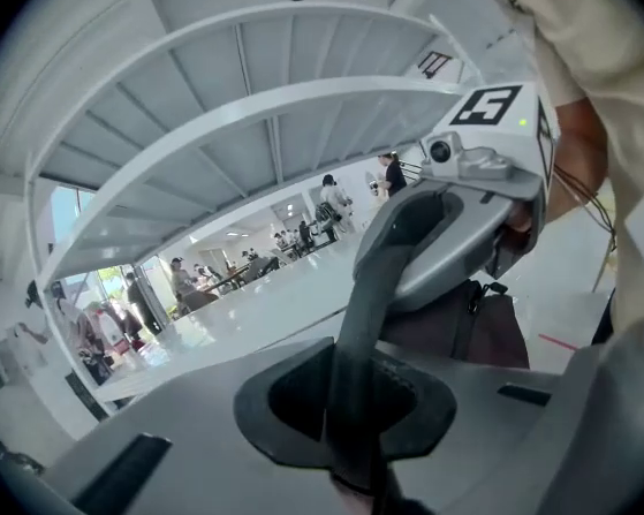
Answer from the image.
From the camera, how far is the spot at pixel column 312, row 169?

820 millimetres

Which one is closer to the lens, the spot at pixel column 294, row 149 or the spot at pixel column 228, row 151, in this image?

the spot at pixel column 228, row 151

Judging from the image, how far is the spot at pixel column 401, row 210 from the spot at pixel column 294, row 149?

572 millimetres

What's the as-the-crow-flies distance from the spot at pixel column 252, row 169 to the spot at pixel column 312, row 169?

350 millimetres

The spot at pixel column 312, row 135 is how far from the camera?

499 millimetres

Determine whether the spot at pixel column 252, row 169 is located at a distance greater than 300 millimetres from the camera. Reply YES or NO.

YES

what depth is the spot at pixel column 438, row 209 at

110 millimetres

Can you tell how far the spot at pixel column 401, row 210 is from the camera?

120 millimetres

